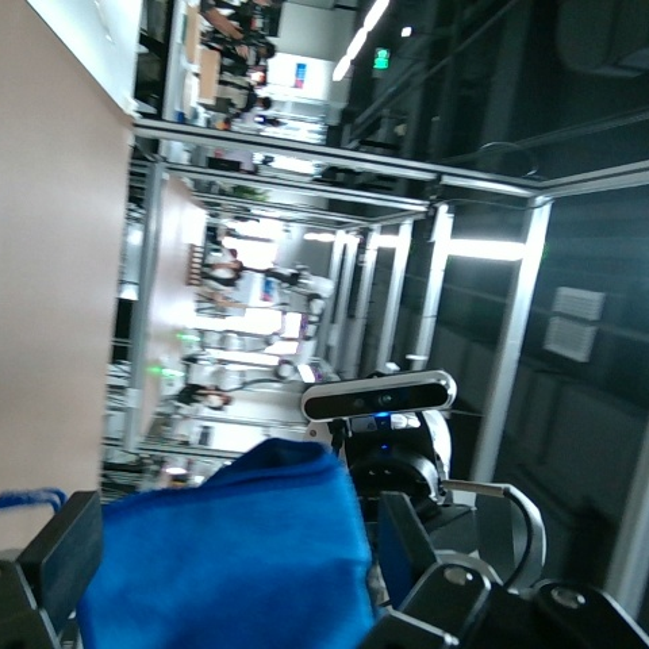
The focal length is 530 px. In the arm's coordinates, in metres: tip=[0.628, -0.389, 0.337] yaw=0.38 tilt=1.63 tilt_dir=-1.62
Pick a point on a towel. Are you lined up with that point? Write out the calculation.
Towel: pixel (229, 561)
Going straight down, the gripper lands: left of the image
Gap right in the image ≈ -0.022 m, ignoring height (the point only appears right of the landing spot because of the viewpoint)
Gap up in the image ≈ -0.003 m
Image right, in the arm's axes = (cos(yaw), sin(yaw)) = (cos(0.38), sin(0.38)) = (0.929, 0.371)
Image up, in the arm's axes = (-sin(yaw), cos(yaw)) = (-0.371, 0.929)
Move = gap right * image right + gap up * image up = -0.022 * (0.929, 0.371) + (-0.003) * (-0.371, 0.929) = (-0.019, -0.011) m
New position = tip + move = (0.628, -0.389) + (-0.019, -0.011) = (0.609, -0.400) m
Length of the move = sqrt((-0.019)^2 + (-0.011)^2) = 0.022 m
Lined up (within 0.02 m)? 0.022 >= 0.02, so no
